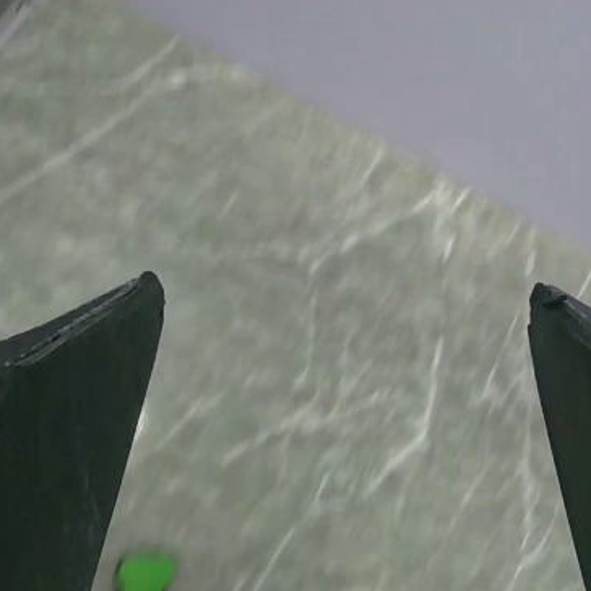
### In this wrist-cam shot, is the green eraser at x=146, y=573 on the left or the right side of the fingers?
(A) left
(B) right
(A)

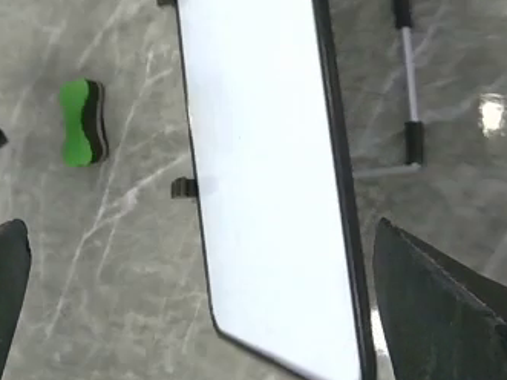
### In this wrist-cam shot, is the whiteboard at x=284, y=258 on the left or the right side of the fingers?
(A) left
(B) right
(B)

